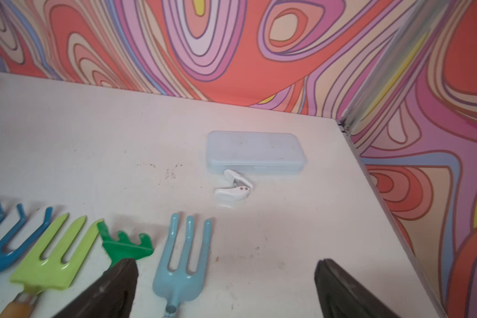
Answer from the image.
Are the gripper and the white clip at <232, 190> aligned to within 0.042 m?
no

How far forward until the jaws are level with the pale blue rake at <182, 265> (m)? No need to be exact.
0.10 m ahead.

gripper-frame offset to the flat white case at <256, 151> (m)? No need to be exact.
It's 0.05 m to the right, 0.06 m down and 0.29 m forward.

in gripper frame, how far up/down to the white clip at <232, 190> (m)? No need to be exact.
The up/down move of the end effector in its own frame that lines it up with the white clip at <232, 190> is 0.09 m down.

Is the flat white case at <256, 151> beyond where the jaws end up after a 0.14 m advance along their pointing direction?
yes

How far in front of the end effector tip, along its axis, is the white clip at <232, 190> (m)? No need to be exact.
The white clip at <232, 190>: 0.20 m.

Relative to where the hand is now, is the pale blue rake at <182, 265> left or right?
Left, I think.

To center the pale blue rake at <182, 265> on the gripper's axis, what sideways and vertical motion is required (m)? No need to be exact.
The sideways and vertical offset from the gripper's axis to the pale blue rake at <182, 265> is 0.07 m to the left and 0.14 m down.

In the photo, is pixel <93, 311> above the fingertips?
No.

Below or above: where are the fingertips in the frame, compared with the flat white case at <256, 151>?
The fingertips appear below the flat white case at <256, 151> in the frame.

